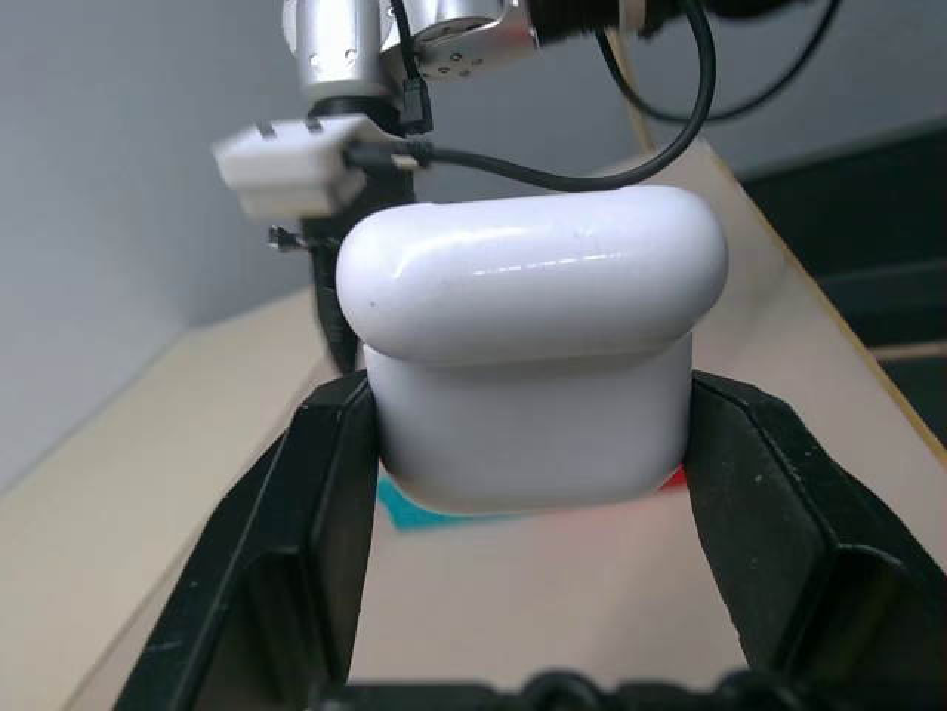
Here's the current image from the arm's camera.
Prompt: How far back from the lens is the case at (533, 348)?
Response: The case at (533, 348) sits about 7.5 cm away.

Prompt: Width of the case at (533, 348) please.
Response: Looks like 4.8 cm.

